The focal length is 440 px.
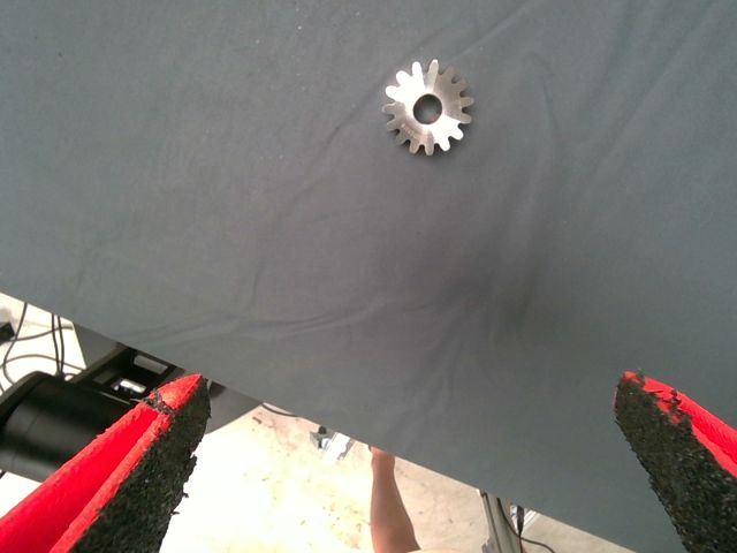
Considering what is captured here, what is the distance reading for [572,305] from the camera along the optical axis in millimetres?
333

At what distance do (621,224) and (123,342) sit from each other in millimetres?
383

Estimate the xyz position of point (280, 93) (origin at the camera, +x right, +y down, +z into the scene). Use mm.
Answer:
(-60, -110, 275)

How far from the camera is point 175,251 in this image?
1.039 ft

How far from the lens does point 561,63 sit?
266 millimetres

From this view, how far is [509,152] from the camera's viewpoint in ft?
0.951

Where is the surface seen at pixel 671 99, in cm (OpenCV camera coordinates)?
(18.7, -10.8, 27.6)

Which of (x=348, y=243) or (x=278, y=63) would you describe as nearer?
(x=278, y=63)

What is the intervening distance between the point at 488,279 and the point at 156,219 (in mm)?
241

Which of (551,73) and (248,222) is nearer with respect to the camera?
(551,73)

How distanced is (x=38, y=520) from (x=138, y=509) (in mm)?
14

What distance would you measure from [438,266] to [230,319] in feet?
0.534

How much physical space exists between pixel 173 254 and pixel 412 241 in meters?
0.172

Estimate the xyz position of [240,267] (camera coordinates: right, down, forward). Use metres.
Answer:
(-0.099, -0.002, 0.323)

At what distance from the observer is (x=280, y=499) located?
1.683m

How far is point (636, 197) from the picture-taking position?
0.301 metres

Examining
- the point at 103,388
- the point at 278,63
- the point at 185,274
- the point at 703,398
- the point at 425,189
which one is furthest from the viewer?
the point at 103,388

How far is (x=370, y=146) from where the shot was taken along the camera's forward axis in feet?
0.947

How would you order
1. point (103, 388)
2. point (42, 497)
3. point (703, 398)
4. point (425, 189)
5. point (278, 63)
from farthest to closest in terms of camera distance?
point (103, 388)
point (703, 398)
point (425, 189)
point (278, 63)
point (42, 497)

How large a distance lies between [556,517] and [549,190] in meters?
0.314

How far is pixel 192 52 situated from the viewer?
26.6 centimetres

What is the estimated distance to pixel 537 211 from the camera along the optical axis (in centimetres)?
30.6

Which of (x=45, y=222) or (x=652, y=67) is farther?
(x=45, y=222)
